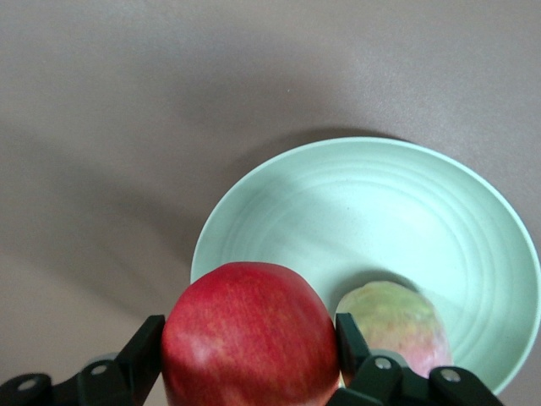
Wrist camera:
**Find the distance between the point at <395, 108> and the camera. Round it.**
approx. 20 cm

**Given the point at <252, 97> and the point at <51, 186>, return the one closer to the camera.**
the point at <252, 97>

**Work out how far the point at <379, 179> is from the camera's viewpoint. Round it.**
approx. 21 cm

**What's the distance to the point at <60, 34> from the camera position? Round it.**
approx. 23 cm

